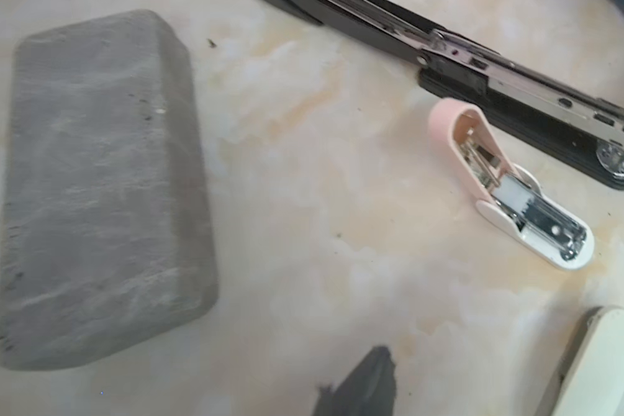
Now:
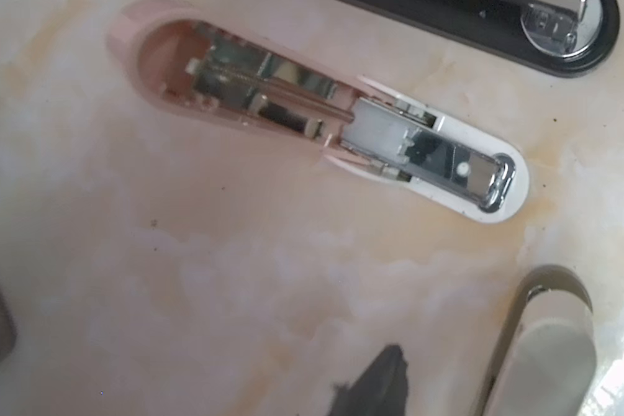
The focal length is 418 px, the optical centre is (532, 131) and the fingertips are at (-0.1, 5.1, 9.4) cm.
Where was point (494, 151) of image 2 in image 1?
[577, 222]
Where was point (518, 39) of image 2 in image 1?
[592, 161]
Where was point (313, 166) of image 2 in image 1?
[455, 215]
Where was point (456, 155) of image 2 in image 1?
[555, 218]
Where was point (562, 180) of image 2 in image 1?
[611, 252]
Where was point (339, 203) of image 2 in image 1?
[467, 241]
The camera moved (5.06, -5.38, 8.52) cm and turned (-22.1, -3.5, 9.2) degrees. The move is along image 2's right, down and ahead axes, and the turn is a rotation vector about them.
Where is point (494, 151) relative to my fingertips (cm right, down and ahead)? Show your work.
Same point in image 1: (577, 222)
Lens distortion: small
Without the rotation = (577, 222) rotated by (22.1, 3.5, -9.2) degrees = (604, 49)
Shift in x = 604 - 494 = 110 px
Pixels from centre = 604 - 532 = 72 px
Depth = (focal length · move right - pixels from centre · move ahead) / shift = (418 · 5.06 - 72 · 8.52) / 110 = (2115.08 - 613.44) / 110 = 1501.64 / 110 = 13.7 cm
Right of the camera = (x - centre x) · depth / focal length = (494 - 532) · 13.7 / 418 = -1.2 cm
Down from the camera = (y - centre y) · depth / focal length = (151 - 131) · 13.7 / 418 = 0.7 cm
From the fingertips = (right, down, depth) - fingertips = (-1.2, 0.7, 13.7) - (-0.1, 5.1, 9.4) = (-1.1, -4.4, 4.3) cm
Would the fingertips close on that exact spot? no
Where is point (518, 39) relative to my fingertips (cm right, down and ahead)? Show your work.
Same point in image 1: (592, 161)
Lens distortion: small
Without the rotation = (592, 161) rotated by (22.1, 3.5, -9.2) degrees = (613, -18)
Shift in x = 613 - 518 = 95 px
Pixels from centre = 613 - 532 = 81 px
Depth = (focal length · move right - pixels from centre · move ahead) / shift = (418 · 5.06 - 81 · 8.52) / 95 = (2115.08 - 690.12) / 95 = 1424.96 / 95 = 15.0 cm
Right of the camera ≈ -0.5 cm
Down from the camera ≈ -3.1 cm
From the fingertips = (right, down, depth) - fingertips = (-0.5, -3.1, 15.0) - (-0.1, 5.1, 9.4) = (-0.4, -8.2, 5.6) cm
Would the fingertips close on that exact spot? no
